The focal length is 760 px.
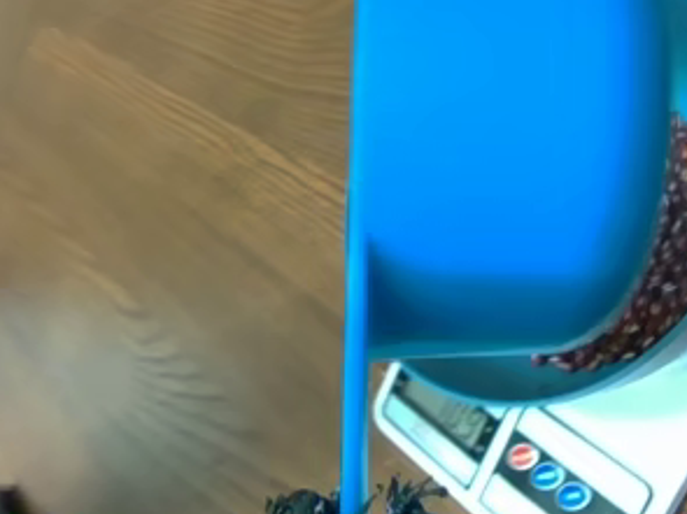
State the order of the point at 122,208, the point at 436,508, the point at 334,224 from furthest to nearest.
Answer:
the point at 122,208, the point at 334,224, the point at 436,508

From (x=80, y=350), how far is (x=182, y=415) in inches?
6.40

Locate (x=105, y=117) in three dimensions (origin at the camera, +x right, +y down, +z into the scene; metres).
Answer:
(-0.224, -0.132, 0.725)

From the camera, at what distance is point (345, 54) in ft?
1.687

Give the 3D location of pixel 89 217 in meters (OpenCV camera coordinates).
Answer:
(-0.230, -0.036, 0.696)

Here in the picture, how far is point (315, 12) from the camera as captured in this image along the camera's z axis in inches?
21.68

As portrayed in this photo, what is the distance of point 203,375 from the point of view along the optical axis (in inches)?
20.83

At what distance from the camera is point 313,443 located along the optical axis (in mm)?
444

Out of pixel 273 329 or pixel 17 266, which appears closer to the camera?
pixel 273 329

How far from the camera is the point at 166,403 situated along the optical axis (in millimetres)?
549

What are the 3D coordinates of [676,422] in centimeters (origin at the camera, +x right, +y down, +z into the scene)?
(13.1, 6.5, 29.0)

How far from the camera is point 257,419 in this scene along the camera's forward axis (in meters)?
0.481

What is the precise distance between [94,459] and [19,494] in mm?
113

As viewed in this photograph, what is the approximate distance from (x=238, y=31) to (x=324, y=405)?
0.324m

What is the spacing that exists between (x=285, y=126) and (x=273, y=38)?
83mm

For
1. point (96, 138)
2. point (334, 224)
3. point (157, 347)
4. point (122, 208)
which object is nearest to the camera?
point (334, 224)

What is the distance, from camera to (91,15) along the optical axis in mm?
811

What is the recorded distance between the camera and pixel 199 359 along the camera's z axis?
53.8 cm

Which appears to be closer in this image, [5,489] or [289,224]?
[289,224]

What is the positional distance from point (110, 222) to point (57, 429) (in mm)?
181

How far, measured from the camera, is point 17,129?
0.866 m

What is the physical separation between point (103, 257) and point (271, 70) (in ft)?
0.746

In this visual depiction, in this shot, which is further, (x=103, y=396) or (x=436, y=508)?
(x=103, y=396)
